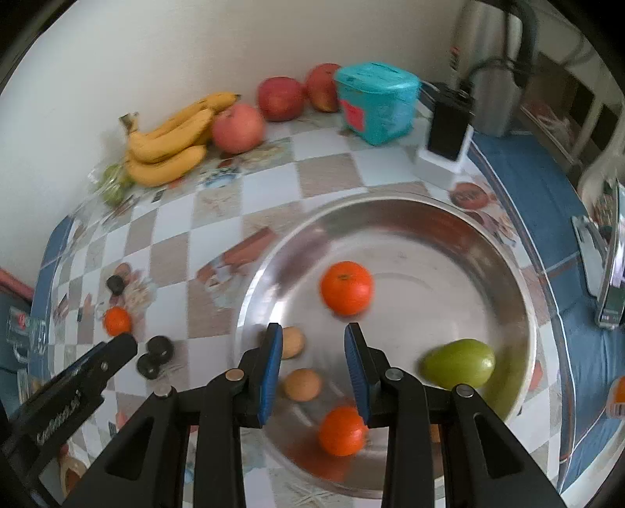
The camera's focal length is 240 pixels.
Input: From this vantage point, how far off is the point at (357, 170)?
Output: 24.6 centimeters
Input: In terms of distance from the camera, does the point at (253, 156) exceed the point at (284, 276)?
Output: Yes
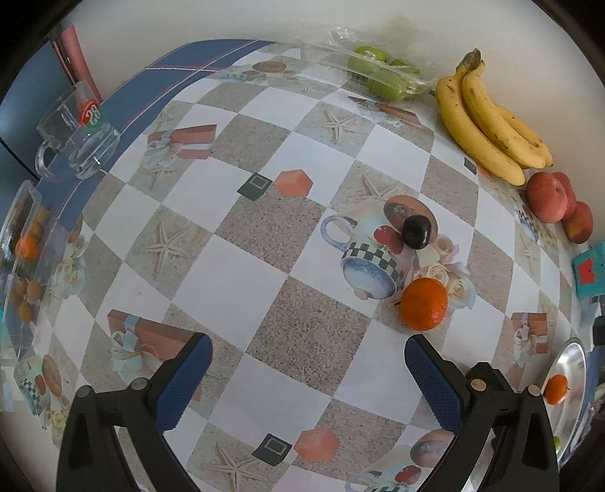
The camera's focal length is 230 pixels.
Input: From this vantage point, how far off is the point at (485, 175)?
Output: 20.8 centimeters
Input: In terms of distance from the camera, does the point at (283, 315) exceed the point at (209, 163)?
Output: No
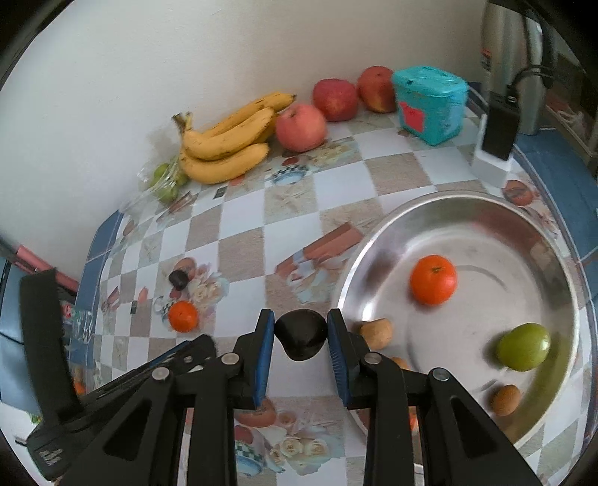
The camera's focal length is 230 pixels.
Input: From this vantage point, how far off is the point at (394, 262)?
Output: 19.0 centimeters
Input: In terms of distance from the camera, does the point at (434, 264) exceed the point at (162, 285)?
Output: No
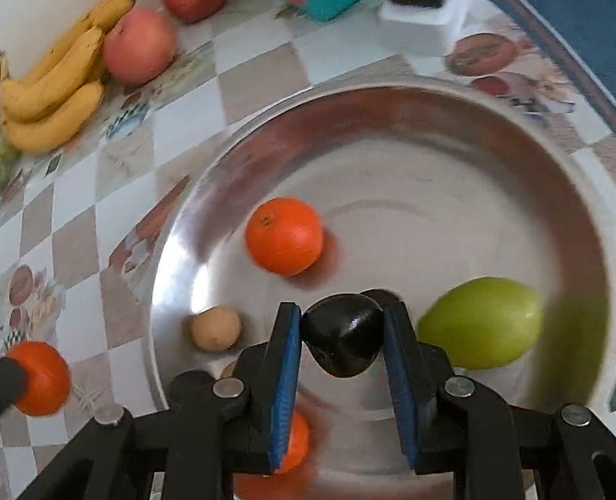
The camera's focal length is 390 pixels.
Input: From this vantage point, how far off is the point at (250, 168)?
Output: 22.5 centimeters
Input: In terms of distance from the camera, does the point at (110, 145) exceed the point at (534, 64)?
Output: Yes
